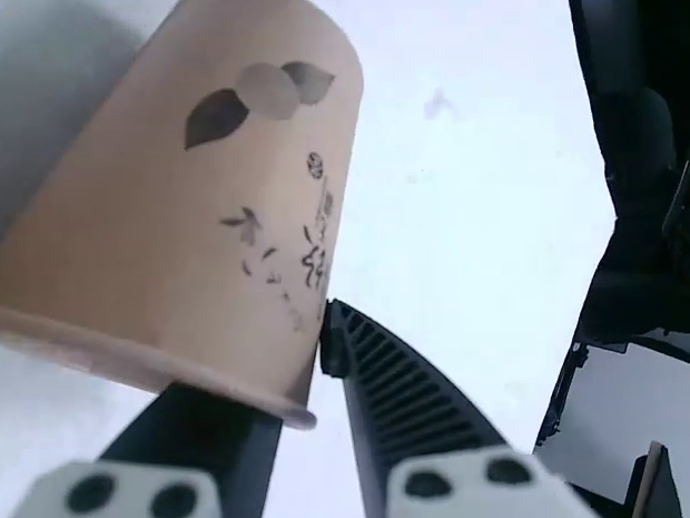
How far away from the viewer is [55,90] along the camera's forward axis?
130 millimetres

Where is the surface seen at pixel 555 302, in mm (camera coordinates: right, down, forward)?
(168, 35, 397)

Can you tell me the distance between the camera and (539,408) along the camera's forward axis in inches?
15.60

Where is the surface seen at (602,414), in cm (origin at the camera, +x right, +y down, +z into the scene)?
(70.3, 42.5, 136.2)

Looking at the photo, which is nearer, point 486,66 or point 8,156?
point 8,156

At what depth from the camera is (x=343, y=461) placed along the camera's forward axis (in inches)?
9.06

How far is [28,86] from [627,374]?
1.506 metres

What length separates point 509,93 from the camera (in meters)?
0.302

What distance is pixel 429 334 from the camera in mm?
268

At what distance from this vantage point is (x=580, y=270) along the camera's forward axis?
429mm

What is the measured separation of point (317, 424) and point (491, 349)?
5.99 inches

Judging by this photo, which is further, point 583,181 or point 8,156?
point 583,181

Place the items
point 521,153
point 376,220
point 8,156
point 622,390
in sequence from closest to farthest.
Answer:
point 8,156 → point 376,220 → point 521,153 → point 622,390

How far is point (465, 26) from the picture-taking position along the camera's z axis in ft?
0.853

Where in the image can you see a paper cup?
[176,214]

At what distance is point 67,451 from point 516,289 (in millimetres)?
280

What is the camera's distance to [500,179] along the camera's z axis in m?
0.306
